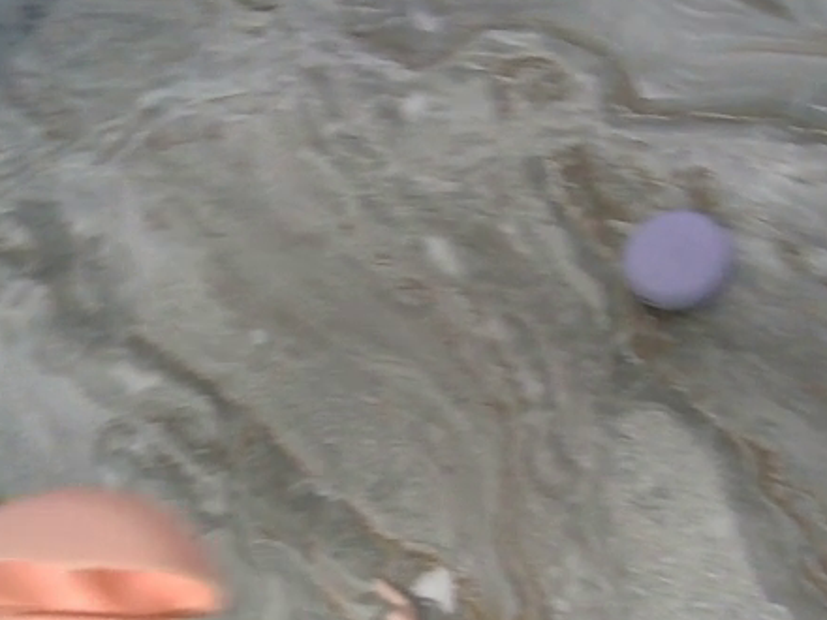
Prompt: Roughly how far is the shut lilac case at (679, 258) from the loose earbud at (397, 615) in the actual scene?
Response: Around 212 millimeters

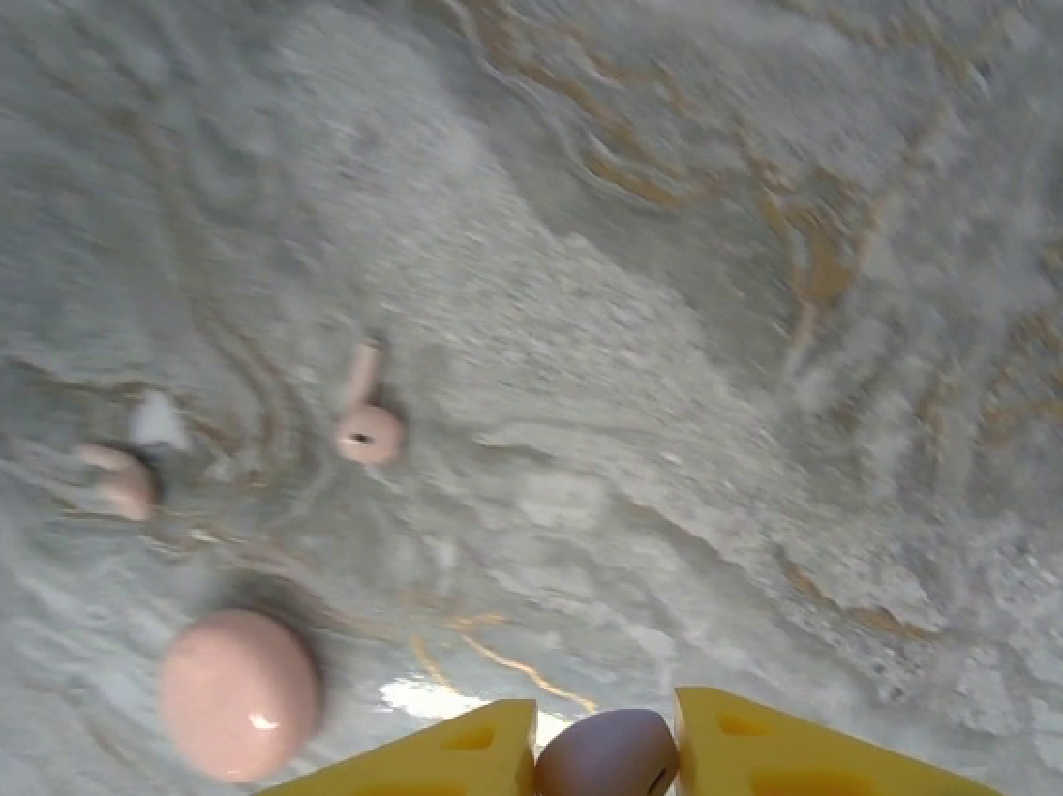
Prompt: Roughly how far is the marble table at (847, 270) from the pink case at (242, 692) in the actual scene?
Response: Around 191 millimeters

